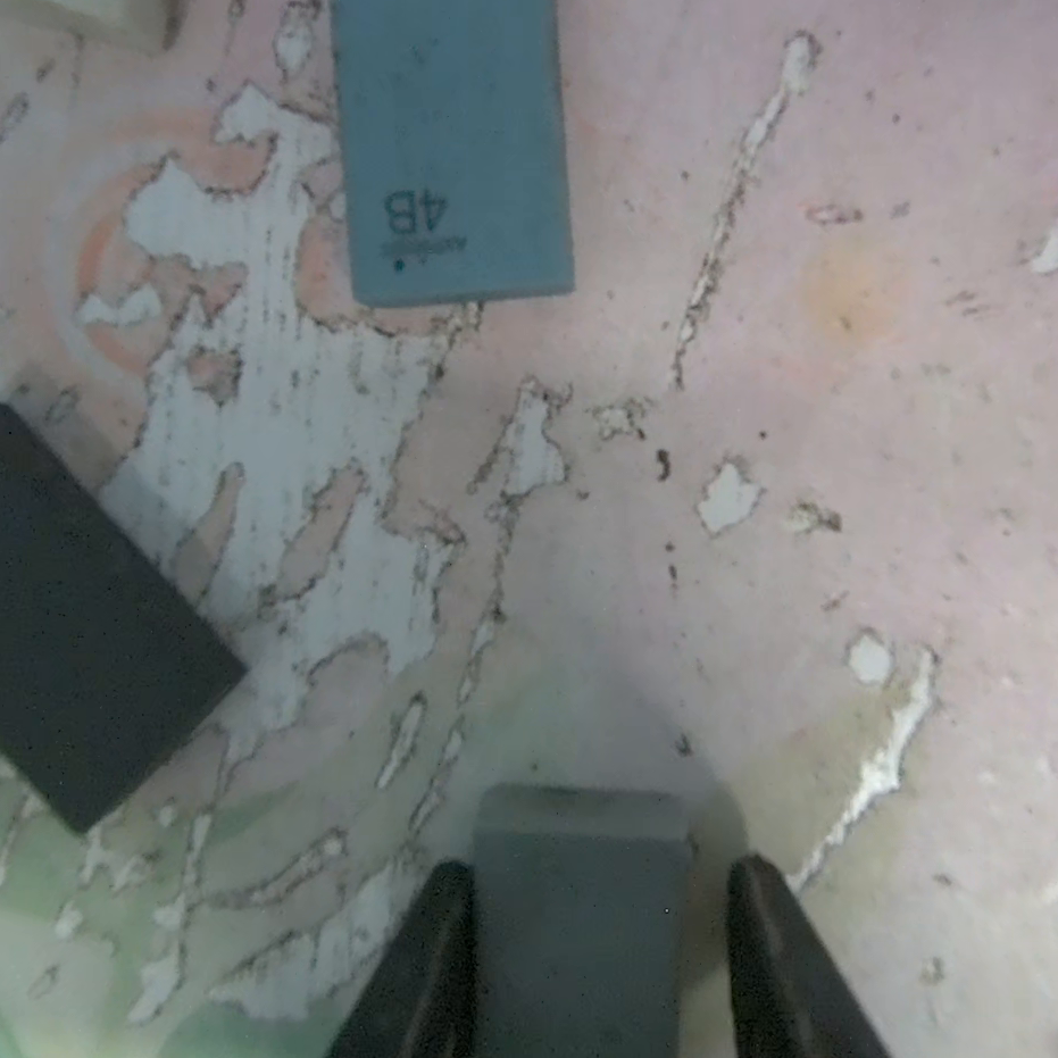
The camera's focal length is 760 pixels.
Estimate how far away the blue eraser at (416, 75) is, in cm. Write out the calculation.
Real size ≈ 2.4 cm
Edges: (336, 82), (558, 65)
Size in the image = sqrt((558 - 336)^2 + (82 - 65)^2) = 223 px
Depth = focal length * real size / size in the image = 760 * 2.4 / 223 = 8.2 cm
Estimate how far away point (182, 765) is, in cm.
9.6
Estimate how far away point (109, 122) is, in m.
0.092
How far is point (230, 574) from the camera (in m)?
0.095
